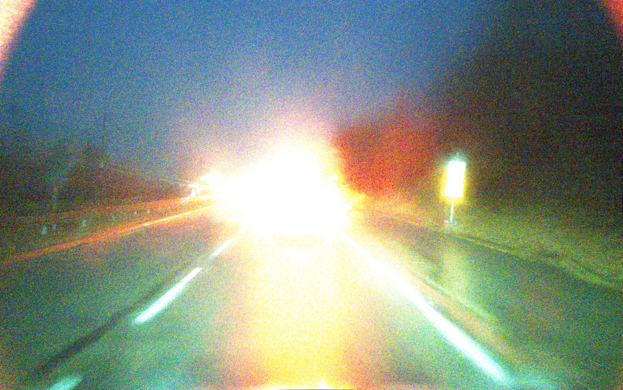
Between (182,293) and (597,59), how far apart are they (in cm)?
1510

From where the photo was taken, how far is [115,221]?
18088mm

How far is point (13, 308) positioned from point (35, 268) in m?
3.03

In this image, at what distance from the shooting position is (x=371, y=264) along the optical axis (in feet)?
33.4

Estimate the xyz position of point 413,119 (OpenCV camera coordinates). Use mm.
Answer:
(3658, -2601, 19754)

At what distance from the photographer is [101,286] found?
782 cm

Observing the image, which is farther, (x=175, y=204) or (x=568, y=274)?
(x=175, y=204)

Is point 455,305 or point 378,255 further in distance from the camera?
point 378,255

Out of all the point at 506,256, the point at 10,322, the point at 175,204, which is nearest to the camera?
the point at 10,322

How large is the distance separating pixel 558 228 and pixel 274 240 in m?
7.64

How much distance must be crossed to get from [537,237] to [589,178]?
137 inches

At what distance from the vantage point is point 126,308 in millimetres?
6376

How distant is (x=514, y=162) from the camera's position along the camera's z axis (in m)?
19.9

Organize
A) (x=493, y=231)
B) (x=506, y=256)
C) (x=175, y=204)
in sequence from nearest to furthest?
(x=506, y=256), (x=493, y=231), (x=175, y=204)

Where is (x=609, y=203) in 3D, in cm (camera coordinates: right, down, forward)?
(762, 28, 1363)

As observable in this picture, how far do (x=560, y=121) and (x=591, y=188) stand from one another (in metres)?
3.78

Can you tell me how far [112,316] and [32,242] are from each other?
6.84m

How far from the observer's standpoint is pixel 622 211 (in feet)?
41.2

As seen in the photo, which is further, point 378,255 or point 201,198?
point 201,198

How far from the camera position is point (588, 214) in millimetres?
13650

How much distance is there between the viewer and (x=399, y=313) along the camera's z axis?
6316 mm

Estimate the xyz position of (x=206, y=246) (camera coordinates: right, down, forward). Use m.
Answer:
(-2.72, 1.29, 12.96)

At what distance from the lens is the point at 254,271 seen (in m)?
9.23
